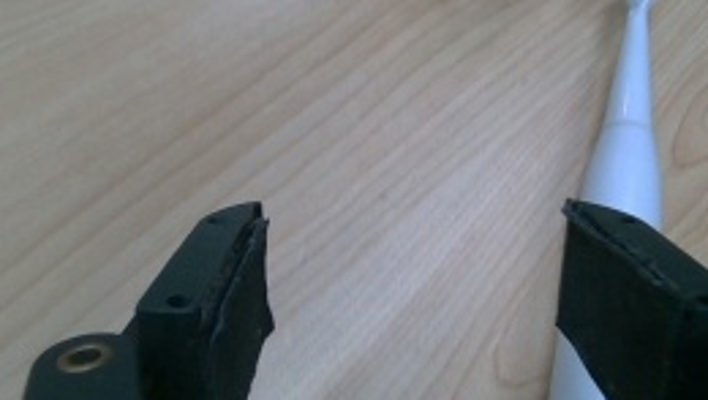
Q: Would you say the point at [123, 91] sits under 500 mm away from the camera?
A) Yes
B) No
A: A)
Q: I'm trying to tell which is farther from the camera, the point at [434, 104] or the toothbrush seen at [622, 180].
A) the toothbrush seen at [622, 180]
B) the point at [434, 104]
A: B)
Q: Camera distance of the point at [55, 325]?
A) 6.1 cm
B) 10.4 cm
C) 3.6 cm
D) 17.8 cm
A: D)
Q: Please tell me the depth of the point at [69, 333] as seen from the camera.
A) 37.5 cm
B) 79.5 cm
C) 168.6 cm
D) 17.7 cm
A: D)
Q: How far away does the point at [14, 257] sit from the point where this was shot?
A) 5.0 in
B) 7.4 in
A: B)
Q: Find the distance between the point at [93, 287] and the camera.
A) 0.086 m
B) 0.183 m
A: B)
